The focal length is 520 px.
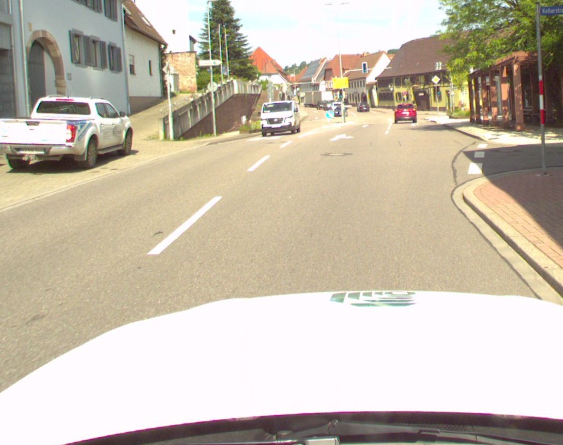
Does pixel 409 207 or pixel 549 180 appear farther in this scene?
pixel 549 180

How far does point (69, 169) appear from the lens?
1435 centimetres

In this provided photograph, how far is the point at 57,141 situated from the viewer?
1300 cm

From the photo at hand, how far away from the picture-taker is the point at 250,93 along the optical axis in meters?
56.4

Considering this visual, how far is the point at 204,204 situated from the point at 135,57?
1117 inches

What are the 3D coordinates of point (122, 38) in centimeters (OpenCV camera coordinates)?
(-901, -1042, 3029)

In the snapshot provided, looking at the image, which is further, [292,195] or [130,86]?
[130,86]

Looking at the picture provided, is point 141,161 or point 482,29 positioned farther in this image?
point 482,29

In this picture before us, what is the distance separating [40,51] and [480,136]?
1737cm

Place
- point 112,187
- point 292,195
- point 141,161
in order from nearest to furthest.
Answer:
point 292,195 < point 112,187 < point 141,161

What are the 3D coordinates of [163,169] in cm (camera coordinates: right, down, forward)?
(-273, -130, 1320)

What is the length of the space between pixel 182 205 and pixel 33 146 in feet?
21.9

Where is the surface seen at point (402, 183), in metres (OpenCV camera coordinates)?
(2.07, -0.62, 8.83)

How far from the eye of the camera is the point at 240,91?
47.1 m

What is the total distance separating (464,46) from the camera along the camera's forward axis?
75.1 ft

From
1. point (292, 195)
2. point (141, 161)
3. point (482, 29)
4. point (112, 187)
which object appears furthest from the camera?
point (482, 29)

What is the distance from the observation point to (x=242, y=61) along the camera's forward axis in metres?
70.2

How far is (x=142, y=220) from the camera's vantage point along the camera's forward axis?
7.35 metres

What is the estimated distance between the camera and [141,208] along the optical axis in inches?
325

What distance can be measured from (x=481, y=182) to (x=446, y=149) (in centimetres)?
583

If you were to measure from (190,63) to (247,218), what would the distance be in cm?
5329

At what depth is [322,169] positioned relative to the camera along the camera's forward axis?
10924 mm

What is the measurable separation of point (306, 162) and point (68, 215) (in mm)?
5381
